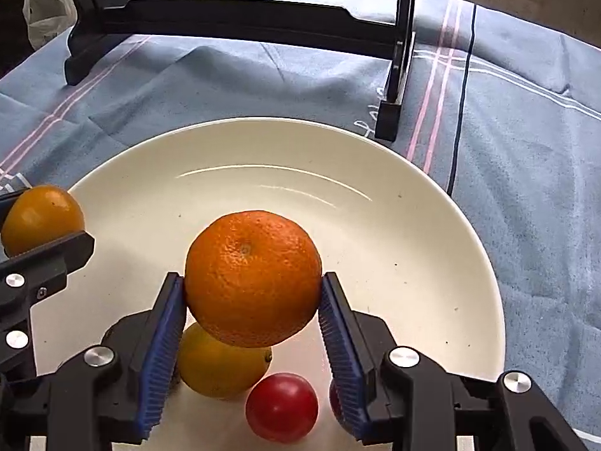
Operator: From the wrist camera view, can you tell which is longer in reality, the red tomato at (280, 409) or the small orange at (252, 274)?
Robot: the small orange
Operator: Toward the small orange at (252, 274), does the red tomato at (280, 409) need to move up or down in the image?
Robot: up
